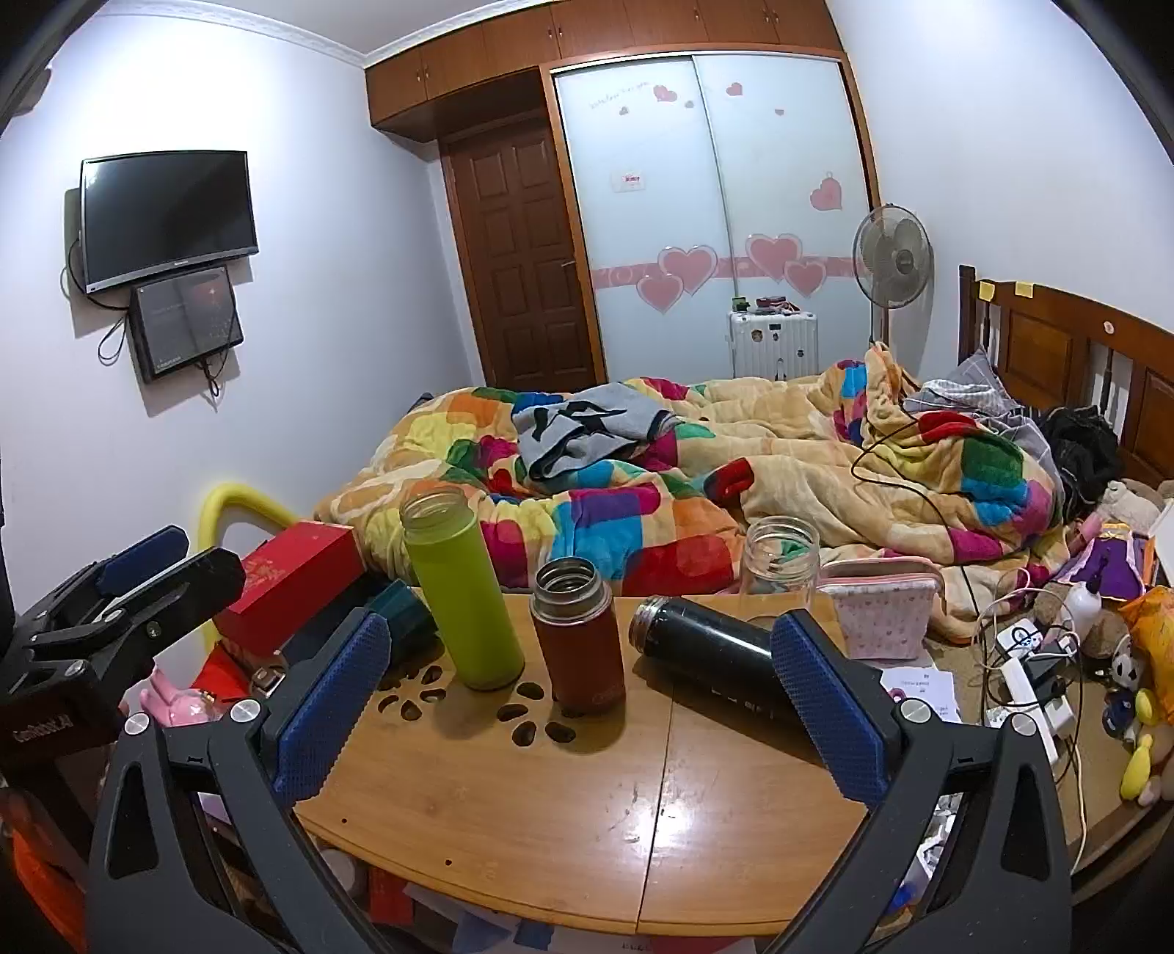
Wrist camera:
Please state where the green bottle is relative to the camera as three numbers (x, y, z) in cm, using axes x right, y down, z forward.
(-9.7, 3.2, 31.9)
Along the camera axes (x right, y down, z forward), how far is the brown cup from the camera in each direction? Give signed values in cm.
(-0.3, 8.4, 30.2)
